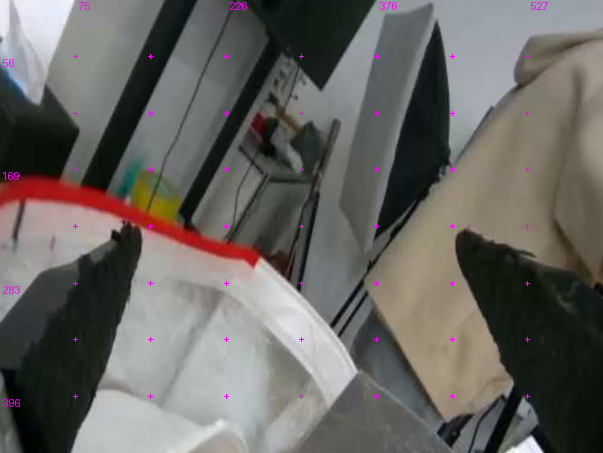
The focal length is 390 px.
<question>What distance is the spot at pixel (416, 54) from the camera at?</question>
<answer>Roughly 1.35 m from the viewpoint.</answer>
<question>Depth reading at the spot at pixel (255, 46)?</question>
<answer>Depth: 1.21 m.</answer>
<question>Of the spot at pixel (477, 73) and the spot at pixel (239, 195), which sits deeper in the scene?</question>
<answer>the spot at pixel (477, 73)</answer>
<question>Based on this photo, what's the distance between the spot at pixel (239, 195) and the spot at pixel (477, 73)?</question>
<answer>Estimated: 1.74 m.</answer>
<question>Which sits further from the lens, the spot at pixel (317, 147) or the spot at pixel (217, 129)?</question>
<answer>I'd go with the spot at pixel (317, 147).</answer>
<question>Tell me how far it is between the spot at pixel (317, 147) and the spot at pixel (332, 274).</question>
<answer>roughly 0.79 m</answer>
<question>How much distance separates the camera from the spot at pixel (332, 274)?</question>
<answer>Depth: 2.86 m.</answer>
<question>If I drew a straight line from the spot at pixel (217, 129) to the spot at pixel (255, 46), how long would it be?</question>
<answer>approx 0.24 m</answer>
